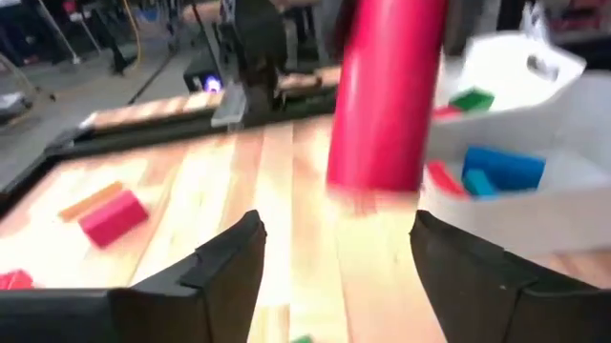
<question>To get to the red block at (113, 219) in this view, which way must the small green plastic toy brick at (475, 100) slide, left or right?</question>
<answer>Left</answer>
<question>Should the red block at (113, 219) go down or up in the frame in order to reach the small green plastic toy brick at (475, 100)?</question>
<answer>Up</answer>
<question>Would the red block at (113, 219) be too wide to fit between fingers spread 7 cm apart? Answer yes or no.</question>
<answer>No</answer>
